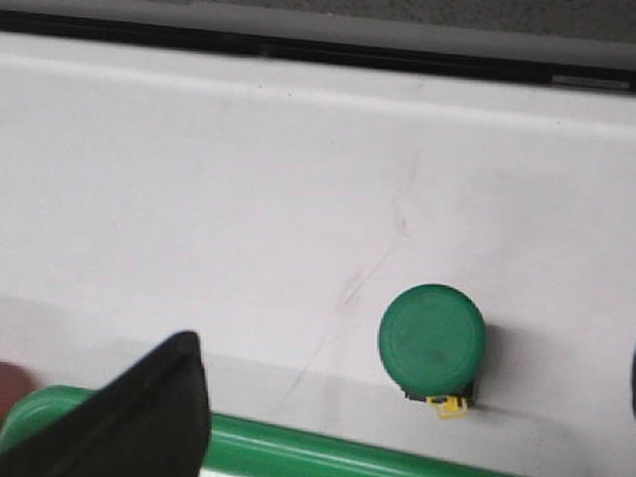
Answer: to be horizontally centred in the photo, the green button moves left.
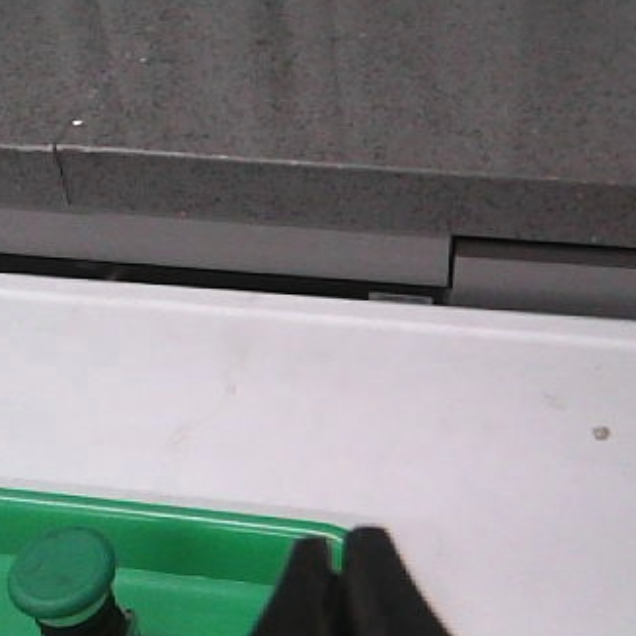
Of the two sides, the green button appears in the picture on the left.
